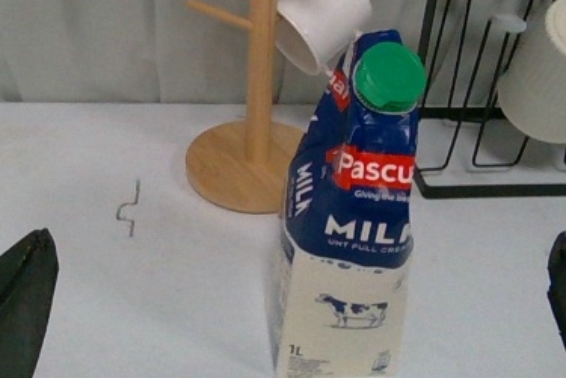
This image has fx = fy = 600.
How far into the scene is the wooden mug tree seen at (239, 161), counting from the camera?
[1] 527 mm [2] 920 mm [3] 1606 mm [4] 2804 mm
1
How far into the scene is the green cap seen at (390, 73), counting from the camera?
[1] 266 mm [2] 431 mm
1
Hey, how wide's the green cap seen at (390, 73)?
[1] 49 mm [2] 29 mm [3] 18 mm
2
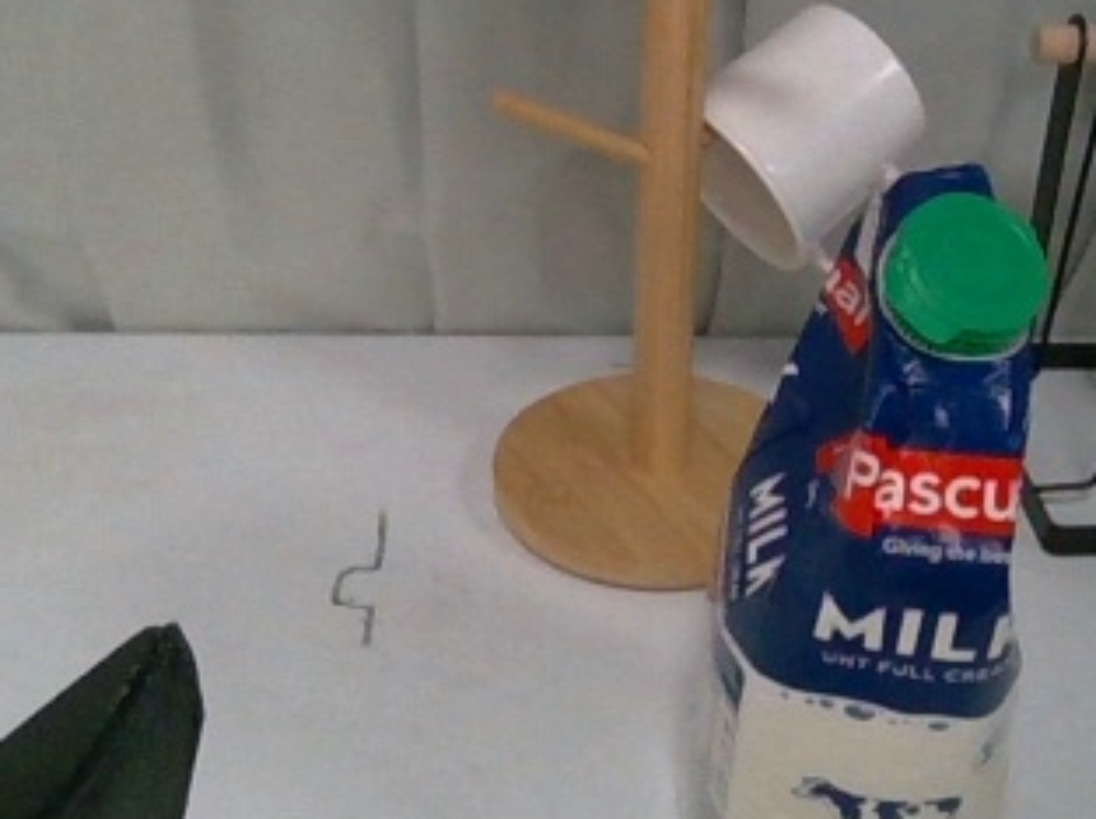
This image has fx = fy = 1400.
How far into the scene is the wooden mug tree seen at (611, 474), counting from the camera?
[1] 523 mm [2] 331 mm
1
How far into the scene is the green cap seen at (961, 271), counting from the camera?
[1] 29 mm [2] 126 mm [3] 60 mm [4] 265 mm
4
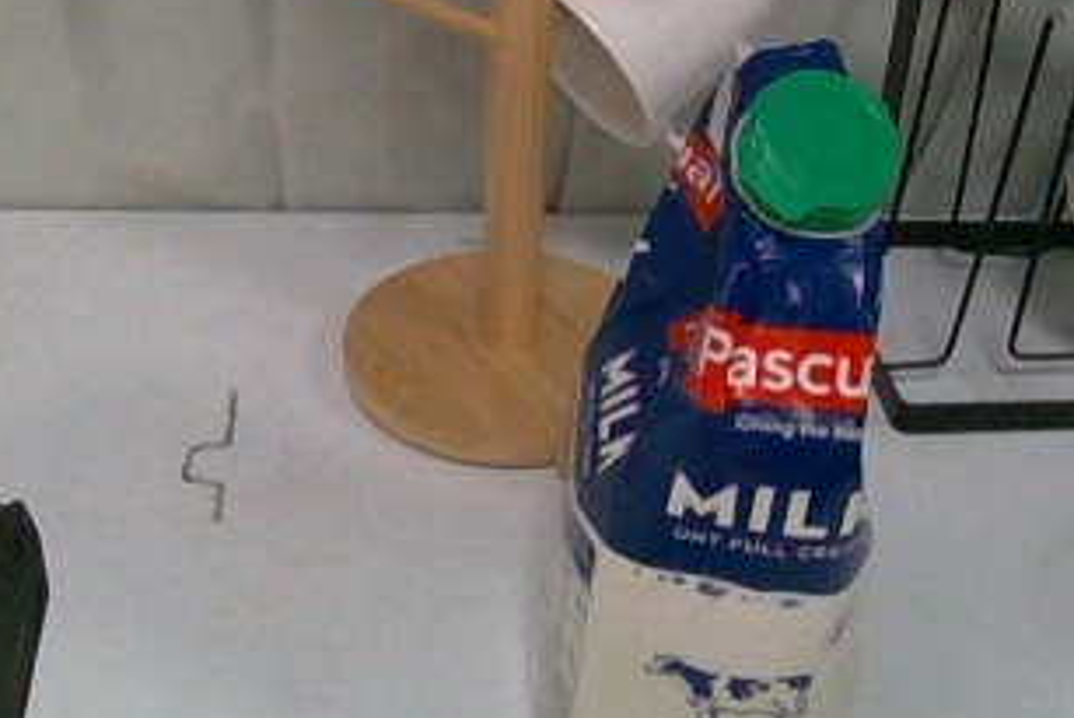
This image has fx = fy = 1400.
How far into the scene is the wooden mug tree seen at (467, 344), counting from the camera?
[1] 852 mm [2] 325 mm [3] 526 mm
3
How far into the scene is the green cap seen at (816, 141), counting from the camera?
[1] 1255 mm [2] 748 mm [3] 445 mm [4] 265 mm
4
